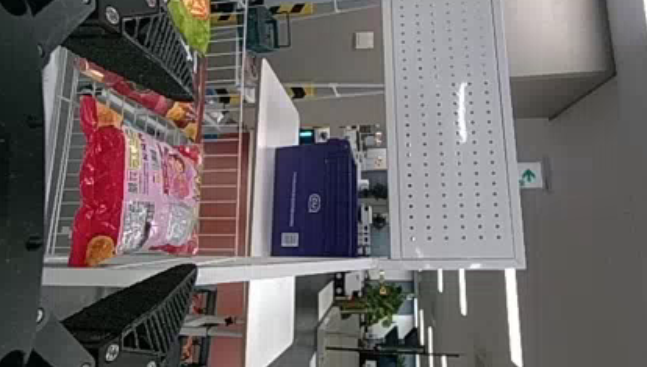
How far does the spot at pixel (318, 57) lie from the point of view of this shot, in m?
Roughly 2.45 metres.

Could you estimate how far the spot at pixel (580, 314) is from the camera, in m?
Roughly 2.49 metres.

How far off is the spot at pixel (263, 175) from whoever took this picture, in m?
Roughly 1.38 metres.

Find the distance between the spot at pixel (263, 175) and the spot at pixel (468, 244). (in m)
Roughly 1.00 metres.

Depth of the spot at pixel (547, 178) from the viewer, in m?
Roughly 2.90 metres.

